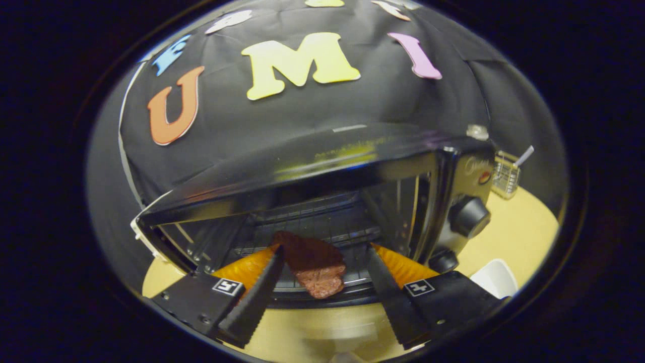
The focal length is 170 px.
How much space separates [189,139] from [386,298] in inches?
24.87

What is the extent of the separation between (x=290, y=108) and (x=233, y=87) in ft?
0.712

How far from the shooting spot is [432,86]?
0.388 m

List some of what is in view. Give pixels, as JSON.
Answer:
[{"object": "black electric oven", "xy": [453, 166]}]

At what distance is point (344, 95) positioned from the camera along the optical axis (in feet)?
1.337

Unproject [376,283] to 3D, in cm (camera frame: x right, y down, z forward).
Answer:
(4.3, 8.7, 10.0)

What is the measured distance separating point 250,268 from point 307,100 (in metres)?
0.470

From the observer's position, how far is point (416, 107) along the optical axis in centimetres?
42.2

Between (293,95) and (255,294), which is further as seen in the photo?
(293,95)

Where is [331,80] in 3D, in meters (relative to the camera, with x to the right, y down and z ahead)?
(0.026, -0.361, 0.390)

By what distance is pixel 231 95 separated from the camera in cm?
36.0

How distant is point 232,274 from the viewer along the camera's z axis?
0.085 m

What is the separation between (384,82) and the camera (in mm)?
390

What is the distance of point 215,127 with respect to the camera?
0.390 m

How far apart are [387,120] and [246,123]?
42.9cm

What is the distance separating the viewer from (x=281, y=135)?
1.422ft

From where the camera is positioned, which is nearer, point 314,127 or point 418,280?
point 418,280
